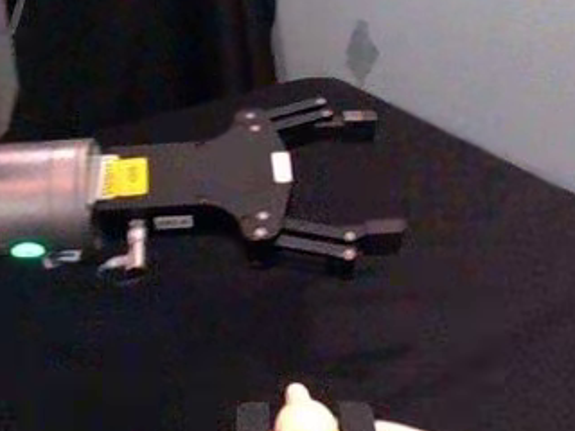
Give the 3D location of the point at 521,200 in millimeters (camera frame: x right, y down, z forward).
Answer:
(184, -12, 560)

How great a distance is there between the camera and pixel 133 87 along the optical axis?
989 millimetres

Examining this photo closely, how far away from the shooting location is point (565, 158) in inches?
22.42

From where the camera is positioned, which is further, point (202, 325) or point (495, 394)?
point (202, 325)

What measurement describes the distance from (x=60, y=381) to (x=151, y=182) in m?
0.158

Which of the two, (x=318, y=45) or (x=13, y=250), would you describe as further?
(x=318, y=45)

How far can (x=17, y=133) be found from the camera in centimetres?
94.6

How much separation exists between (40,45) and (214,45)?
0.761 feet

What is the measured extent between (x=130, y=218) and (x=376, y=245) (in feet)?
0.390

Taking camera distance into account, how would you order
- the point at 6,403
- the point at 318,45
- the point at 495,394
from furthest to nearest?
1. the point at 318,45
2. the point at 6,403
3. the point at 495,394

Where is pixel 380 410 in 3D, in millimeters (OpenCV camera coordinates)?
(50, 105, 385)

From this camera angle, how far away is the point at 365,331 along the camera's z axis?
1.455 feet

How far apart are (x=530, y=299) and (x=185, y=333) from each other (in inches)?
8.74

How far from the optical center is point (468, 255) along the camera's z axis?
0.506 meters

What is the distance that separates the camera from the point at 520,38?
0.574 m

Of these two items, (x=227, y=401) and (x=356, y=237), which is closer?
(x=356, y=237)

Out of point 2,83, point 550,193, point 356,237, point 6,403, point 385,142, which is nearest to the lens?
point 2,83

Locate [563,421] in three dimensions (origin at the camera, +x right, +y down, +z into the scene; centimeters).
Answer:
(14.1, 10.5, 36.7)

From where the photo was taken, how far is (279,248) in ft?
1.097

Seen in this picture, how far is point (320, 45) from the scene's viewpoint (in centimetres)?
89.1

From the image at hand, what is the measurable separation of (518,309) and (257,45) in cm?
64.3

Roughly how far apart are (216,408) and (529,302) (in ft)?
0.679

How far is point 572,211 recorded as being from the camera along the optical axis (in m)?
0.537
